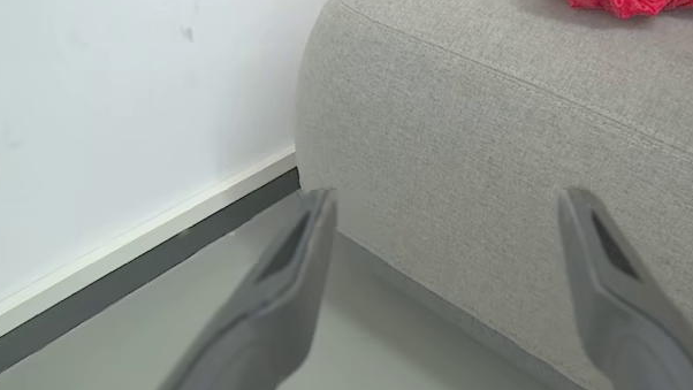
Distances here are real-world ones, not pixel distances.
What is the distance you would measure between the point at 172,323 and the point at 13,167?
20.9cm

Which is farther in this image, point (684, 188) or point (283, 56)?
point (283, 56)

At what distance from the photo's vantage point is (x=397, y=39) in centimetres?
41.8

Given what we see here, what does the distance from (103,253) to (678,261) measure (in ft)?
1.63

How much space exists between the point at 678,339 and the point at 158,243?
58.2 cm

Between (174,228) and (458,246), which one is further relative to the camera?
(174,228)

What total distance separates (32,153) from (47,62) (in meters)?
0.08

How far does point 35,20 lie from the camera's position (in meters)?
0.43

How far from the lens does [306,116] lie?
1.642 feet

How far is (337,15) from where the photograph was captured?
0.46 metres

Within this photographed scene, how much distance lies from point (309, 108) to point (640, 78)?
27.2 centimetres

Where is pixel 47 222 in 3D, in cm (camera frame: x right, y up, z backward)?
(-25.1, -2.2, -52.6)

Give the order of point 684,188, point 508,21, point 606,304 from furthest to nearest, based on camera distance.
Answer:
point 508,21, point 684,188, point 606,304

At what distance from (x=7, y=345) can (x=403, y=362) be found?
1.152 ft

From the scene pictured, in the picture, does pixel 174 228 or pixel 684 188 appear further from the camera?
pixel 174 228

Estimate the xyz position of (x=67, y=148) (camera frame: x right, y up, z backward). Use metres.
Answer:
(-0.227, 0.039, -0.502)

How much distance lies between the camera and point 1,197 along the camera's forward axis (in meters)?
0.48

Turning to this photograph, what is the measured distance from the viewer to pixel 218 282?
63.0 cm

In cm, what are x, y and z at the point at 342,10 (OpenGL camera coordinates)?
(-0.3, 14.9, -45.2)

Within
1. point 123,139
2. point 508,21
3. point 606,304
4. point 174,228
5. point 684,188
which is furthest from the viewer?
point 174,228

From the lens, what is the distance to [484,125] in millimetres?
383

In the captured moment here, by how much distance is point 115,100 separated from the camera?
0.51 m

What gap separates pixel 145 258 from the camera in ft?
2.02
